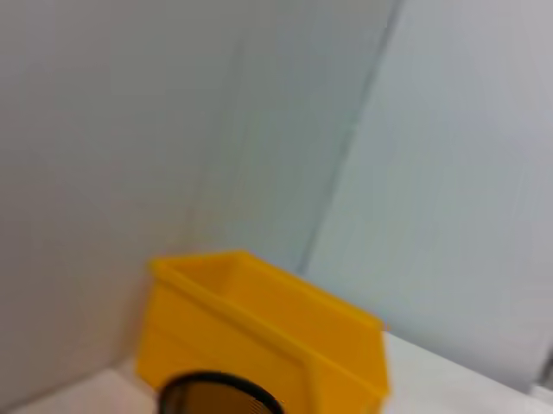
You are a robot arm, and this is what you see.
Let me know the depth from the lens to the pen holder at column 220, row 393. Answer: 0.361 m
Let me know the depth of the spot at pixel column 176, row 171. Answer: 0.489 m
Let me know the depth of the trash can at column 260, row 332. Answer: 0.421 m
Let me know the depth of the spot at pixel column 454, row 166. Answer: 0.816 m
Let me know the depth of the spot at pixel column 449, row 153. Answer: 0.819 m
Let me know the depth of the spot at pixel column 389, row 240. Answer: 0.861 m
